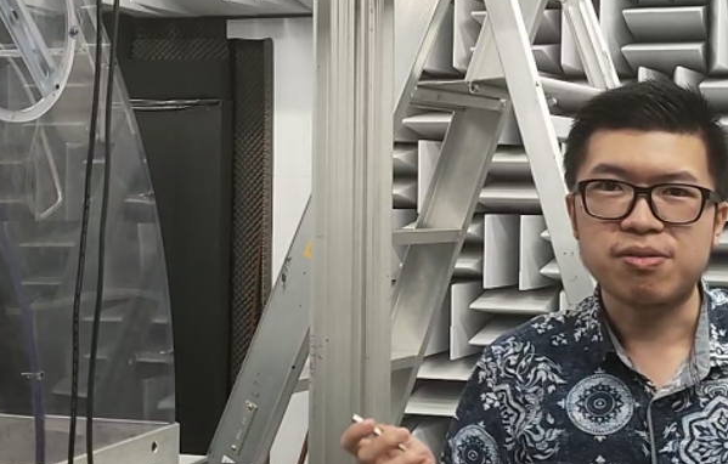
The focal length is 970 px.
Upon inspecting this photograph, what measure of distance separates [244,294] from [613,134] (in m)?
1.81

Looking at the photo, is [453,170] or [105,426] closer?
[105,426]

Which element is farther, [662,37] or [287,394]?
[662,37]

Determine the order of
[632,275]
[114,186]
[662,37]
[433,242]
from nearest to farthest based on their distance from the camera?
[632,275], [114,186], [433,242], [662,37]

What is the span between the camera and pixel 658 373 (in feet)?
3.71

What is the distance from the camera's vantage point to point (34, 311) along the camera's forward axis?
44.2 inches

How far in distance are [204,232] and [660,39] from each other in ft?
4.46

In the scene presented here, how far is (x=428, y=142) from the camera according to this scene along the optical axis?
2.60 metres

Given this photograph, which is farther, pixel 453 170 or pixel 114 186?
pixel 453 170

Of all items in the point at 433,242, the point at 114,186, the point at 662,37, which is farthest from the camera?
the point at 662,37

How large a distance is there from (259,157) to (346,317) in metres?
1.46

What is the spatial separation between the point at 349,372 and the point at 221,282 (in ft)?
4.72

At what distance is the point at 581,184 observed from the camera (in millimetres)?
1169

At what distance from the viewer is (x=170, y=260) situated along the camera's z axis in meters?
2.84

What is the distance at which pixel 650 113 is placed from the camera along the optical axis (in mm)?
1169

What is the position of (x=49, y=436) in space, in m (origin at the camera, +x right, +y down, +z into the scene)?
(-0.35, 0.23, 1.10)

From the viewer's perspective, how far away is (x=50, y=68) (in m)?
1.20

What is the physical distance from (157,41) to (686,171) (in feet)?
7.00

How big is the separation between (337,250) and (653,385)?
52cm

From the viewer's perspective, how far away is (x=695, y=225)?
3.64 feet

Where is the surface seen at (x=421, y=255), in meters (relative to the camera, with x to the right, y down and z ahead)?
(0.11, 0.04, 1.81)

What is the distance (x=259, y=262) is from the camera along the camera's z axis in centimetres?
281

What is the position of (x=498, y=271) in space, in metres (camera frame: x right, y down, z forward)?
(0.35, 0.10, 2.51)
